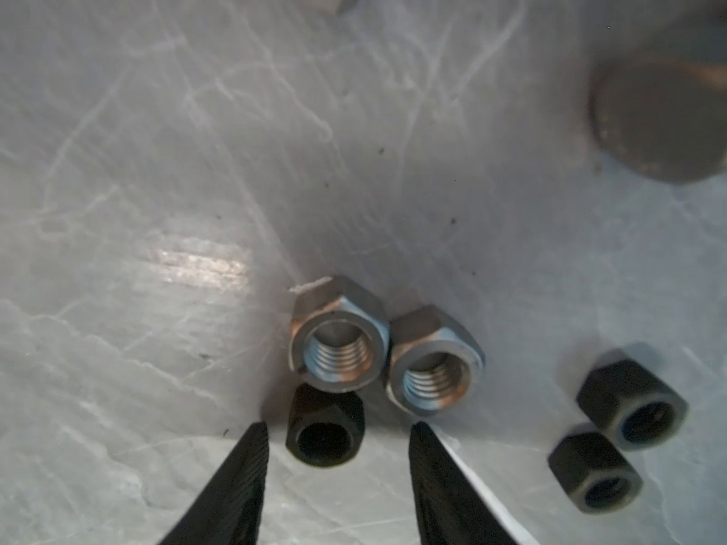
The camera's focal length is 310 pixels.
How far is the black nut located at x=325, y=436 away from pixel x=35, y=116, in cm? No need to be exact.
10 cm.
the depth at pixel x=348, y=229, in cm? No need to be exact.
7 cm.
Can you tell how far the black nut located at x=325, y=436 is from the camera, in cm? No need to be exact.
9 cm.
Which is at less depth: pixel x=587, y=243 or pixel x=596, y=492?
Pixel x=587, y=243.
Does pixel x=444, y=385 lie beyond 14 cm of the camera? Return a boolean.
False
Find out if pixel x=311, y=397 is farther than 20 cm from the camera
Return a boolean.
False
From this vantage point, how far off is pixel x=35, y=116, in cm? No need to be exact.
6 cm.
